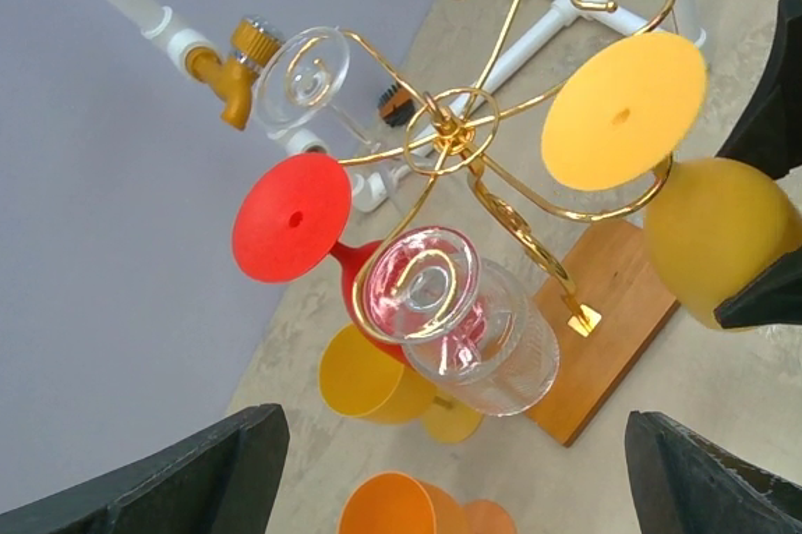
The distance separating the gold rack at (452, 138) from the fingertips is 20.8 centimetres.
